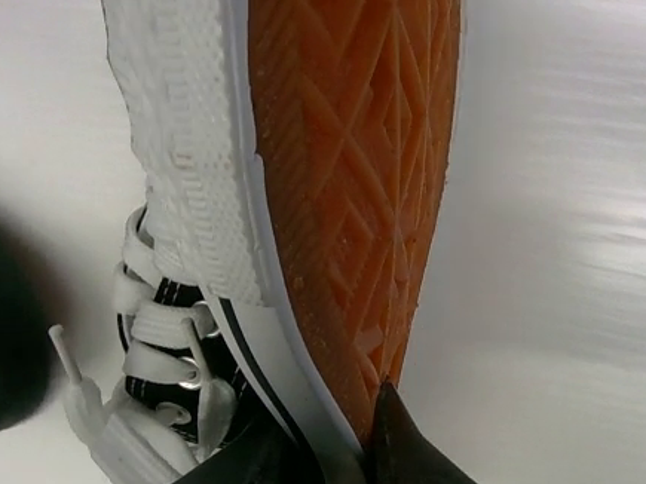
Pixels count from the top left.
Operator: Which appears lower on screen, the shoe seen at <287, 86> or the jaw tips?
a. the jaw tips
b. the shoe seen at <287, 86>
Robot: a. the jaw tips
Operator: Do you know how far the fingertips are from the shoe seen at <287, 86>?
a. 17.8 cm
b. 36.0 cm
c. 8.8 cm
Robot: c. 8.8 cm
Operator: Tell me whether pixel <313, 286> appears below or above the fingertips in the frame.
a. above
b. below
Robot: a. above
